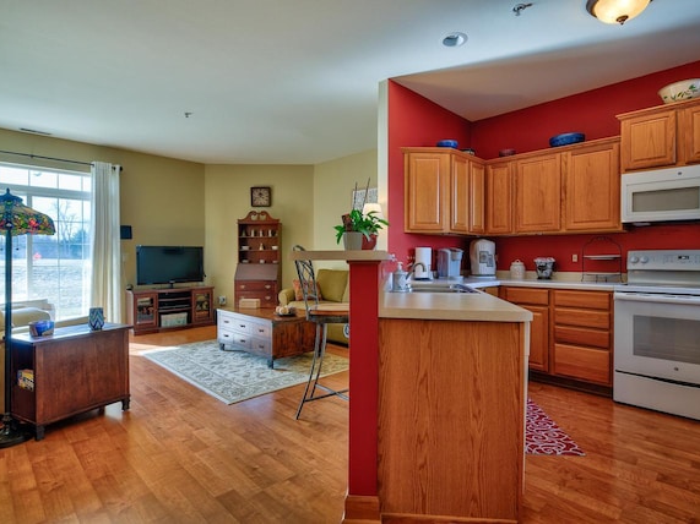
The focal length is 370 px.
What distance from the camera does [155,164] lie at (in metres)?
6.04

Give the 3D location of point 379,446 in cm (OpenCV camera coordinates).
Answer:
(13, 81, 161)

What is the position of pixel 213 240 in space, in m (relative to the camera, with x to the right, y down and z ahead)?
(-2.41, -0.38, 6.65)

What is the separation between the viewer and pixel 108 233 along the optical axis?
538 cm

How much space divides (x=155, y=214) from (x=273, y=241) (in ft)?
6.26

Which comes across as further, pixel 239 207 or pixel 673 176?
pixel 239 207

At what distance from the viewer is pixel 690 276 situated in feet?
9.41

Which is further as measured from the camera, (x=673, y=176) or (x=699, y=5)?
(x=673, y=176)

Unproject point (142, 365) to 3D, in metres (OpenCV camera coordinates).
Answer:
(-2.20, 1.10, 3.99)

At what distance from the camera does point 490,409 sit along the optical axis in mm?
1539

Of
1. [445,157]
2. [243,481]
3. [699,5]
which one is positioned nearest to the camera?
[243,481]

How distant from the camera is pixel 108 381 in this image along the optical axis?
8.96ft

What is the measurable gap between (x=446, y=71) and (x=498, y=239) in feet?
6.50

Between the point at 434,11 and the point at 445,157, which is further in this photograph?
the point at 445,157

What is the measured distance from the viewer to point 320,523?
1.60 m

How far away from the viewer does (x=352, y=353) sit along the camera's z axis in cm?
161

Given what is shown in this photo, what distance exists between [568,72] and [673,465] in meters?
3.04

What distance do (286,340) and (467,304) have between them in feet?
8.53

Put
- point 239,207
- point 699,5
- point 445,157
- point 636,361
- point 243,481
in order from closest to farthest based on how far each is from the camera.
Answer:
1. point 243,481
2. point 699,5
3. point 636,361
4. point 445,157
5. point 239,207

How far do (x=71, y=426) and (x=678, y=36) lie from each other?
510 cm

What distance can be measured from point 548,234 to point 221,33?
3404mm

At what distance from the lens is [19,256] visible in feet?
15.7

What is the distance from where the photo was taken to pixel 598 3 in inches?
84.6
